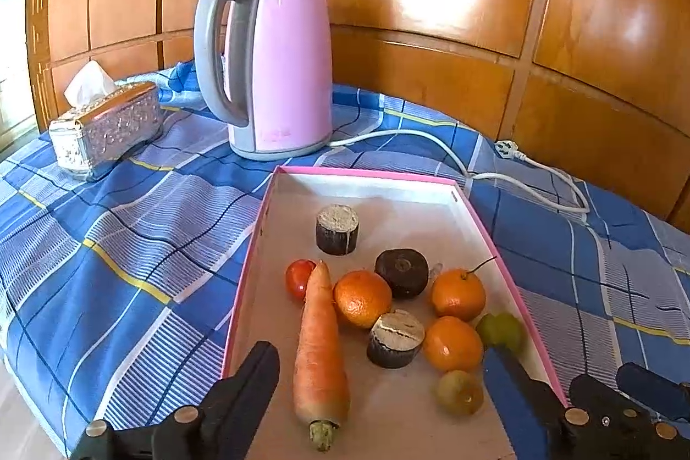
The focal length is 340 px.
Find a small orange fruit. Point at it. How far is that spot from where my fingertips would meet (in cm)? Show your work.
Where the fingertips would meet: pixel (379, 342), depth: about 13.1 cm
Small orange fruit: pixel (363, 297), depth: about 20.3 cm
Forward = object depth - fingertip depth = 20.3 - 13.1 = 7.2 cm
Right of the fingertips: about -1.0 cm
Down from the fingertips: about -0.9 cm
Straight-line distance = sqrt(forward^2 + right^2 + down^2) = sqrt(7.2^2 + (-1.0)^2 + (-0.9)^2) = 7.3 cm
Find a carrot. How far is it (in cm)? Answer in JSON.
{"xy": [320, 389], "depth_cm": 15.6}
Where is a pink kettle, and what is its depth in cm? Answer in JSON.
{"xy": [271, 93], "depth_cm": 33.8}
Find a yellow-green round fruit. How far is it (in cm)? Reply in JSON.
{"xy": [458, 391], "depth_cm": 17.3}
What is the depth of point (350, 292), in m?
0.204
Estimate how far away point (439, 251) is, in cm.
29.7
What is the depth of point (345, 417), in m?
0.158
